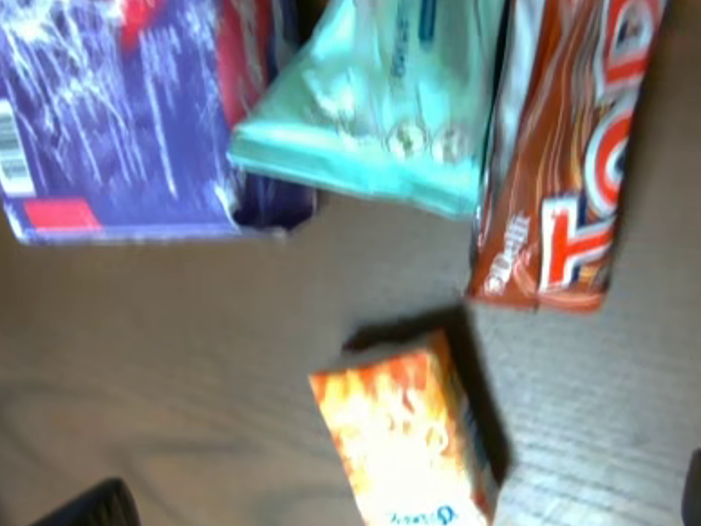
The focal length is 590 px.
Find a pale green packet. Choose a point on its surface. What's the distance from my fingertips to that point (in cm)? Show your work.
Where the fingertips would meet: at (391, 516), depth: about 9.5 cm
Pale green packet: at (367, 123), depth: about 16.6 cm
Ahead = object depth - fingertip depth = 16.6 - 9.5 = 7.1 cm
Right of the fingertips: about -0.7 cm
Down from the fingertips: about -8.5 cm
Distance = sqrt(ahead^2 + right^2 + down^2) = sqrt(7.1^2 + (-0.7)^2 + (-8.5)^2) = 11.1 cm
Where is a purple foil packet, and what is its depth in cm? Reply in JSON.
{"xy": [118, 67], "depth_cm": 18.0}
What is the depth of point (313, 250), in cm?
24.0
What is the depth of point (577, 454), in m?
0.217
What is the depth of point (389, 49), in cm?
15.7
